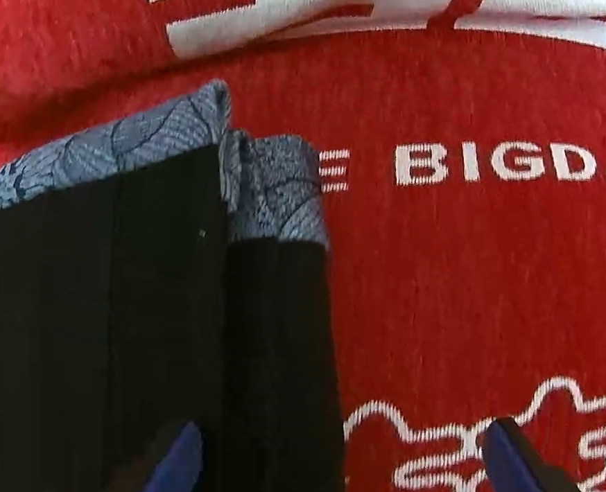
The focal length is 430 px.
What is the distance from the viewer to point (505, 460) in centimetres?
8.2

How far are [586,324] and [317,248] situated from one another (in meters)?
0.121

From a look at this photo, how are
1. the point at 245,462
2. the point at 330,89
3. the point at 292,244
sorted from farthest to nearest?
the point at 330,89
the point at 292,244
the point at 245,462

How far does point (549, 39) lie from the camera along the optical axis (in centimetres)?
22.4

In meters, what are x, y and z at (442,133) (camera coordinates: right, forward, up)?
(0.069, 0.202, 0.059)

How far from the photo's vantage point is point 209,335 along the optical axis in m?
0.133

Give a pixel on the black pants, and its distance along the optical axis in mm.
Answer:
(90, 339), 136 mm

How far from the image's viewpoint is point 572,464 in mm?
133

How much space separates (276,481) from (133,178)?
4.70 inches

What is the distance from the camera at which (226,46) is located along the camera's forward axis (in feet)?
0.744

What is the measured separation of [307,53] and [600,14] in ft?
0.650

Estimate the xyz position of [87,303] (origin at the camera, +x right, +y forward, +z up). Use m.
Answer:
(-0.079, 0.140, -0.018)

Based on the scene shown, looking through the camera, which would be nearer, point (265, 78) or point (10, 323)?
point (10, 323)

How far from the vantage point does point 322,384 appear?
13.9 centimetres

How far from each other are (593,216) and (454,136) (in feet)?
0.263

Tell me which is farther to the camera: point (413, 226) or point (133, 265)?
point (413, 226)

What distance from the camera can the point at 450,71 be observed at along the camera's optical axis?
21.9 cm

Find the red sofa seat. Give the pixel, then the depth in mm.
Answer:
(492, 283), 168 mm

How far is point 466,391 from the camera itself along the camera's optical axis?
15.3cm
